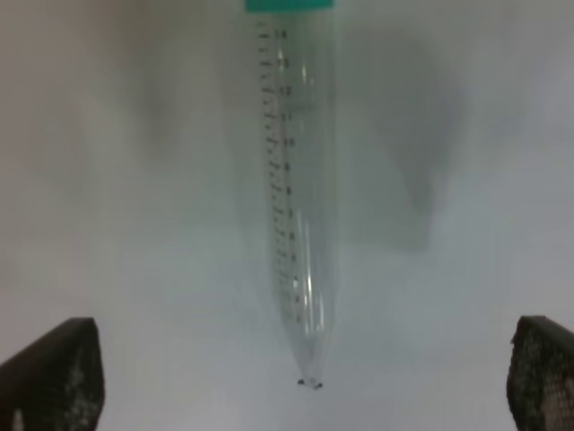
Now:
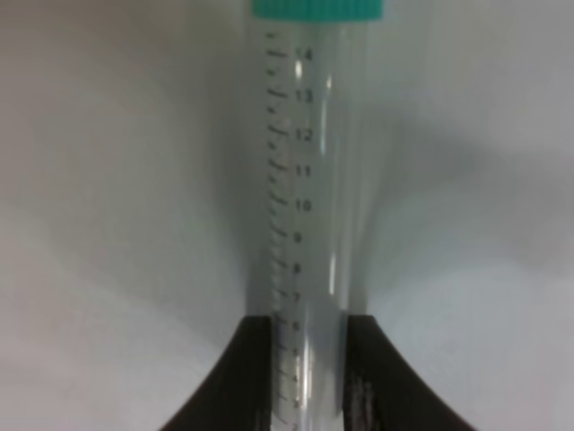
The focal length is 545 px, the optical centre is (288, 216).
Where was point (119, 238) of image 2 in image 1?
[182, 182]
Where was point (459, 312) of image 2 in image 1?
[435, 240]
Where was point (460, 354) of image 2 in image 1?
[437, 274]
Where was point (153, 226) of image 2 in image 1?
[207, 173]
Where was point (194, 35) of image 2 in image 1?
[240, 31]
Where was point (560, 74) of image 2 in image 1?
[501, 57]
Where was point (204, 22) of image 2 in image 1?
[247, 22]
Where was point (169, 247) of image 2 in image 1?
[218, 189]
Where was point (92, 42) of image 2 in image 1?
[169, 37]
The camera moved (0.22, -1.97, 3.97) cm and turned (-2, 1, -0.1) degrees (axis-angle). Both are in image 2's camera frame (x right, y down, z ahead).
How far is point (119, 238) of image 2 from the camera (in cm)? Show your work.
In image 1: (182, 182)
Lens distortion: small
Without the rotation = (182, 182) rotated by (2, -1, 0.1) degrees = (172, 163)
Shift in y = 163 - 238 = -75 px
Pixels from centre = 163 - 216 = -53 px
Depth = (focal length * move down - pixels from centre * move ahead) / shift = (545 * (-1.97) - (-53) * 3.97) / (-75) = (-1073.65 - (-210.41)) / (-75) = -863.24 / (-75) = 11.5 cm
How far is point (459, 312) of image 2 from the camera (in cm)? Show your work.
In image 1: (435, 240)
Lens distortion: small
Without the rotation = (435, 240) rotated by (2, -1, 0.1) degrees = (425, 221)
Shift in y = 221 - 312 = -91 px
Pixels from centre = 221 - 216 = 5 px
Depth = (focal length * move down - pixels from centre * move ahead) / shift = (545 * (-1.97) - 5 * 3.97) / (-91) = (-1073.65 - 19.85) / (-91) = -1093.5 / (-91) = 12.0 cm
